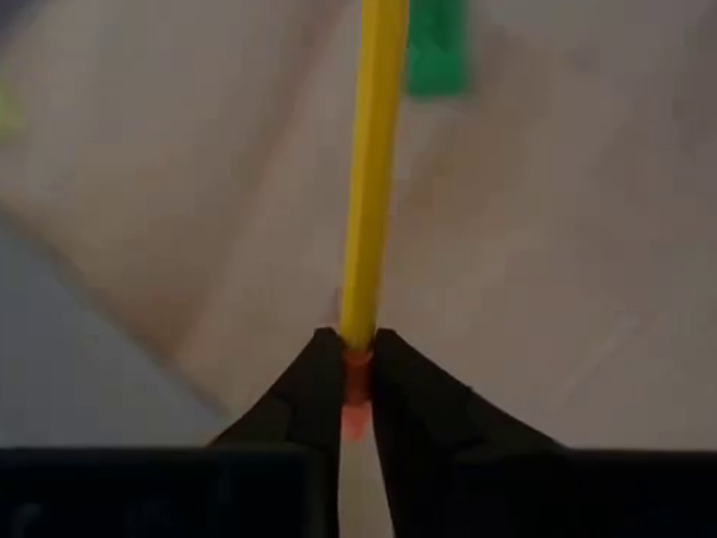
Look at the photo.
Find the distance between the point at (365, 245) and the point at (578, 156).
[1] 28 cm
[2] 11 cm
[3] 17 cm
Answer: 2
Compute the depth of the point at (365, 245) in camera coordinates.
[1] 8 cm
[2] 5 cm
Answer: 1
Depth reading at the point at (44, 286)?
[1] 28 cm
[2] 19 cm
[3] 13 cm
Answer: 2
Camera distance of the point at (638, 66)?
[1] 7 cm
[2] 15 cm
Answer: 2
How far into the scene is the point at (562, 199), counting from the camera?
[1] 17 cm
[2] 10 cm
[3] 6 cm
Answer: 1
